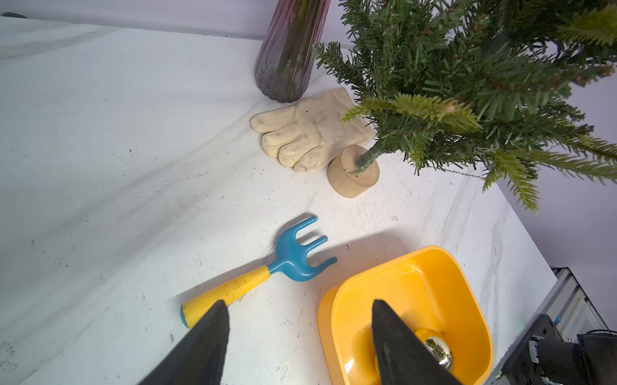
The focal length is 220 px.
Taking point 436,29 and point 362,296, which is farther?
point 362,296

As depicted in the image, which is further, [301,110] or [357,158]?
[301,110]

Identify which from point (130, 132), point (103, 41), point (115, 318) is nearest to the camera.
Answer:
point (115, 318)

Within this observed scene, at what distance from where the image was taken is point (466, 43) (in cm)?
14.9

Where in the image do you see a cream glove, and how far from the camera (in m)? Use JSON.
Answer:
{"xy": [310, 130], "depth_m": 0.405}

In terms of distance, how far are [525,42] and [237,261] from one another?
0.328 m

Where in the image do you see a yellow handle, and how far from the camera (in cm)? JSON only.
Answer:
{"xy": [266, 269], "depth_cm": 27.5}

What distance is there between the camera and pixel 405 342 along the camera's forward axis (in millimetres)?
69

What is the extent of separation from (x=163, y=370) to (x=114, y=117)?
13.84 inches

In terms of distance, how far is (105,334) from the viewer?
0.711 feet

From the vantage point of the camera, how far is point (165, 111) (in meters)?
0.326

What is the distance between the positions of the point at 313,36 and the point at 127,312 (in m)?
0.409

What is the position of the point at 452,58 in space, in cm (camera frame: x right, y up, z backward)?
(10.8, 9.0, -15.8)

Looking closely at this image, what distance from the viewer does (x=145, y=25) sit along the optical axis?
376 mm

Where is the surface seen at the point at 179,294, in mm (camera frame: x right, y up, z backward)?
(-145, -114, -251)

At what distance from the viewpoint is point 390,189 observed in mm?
440

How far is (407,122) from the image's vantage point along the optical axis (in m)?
0.181

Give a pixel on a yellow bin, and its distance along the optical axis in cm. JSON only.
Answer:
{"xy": [334, 300], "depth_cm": 25.0}

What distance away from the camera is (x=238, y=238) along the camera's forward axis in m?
0.298

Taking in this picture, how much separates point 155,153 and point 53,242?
0.443 ft
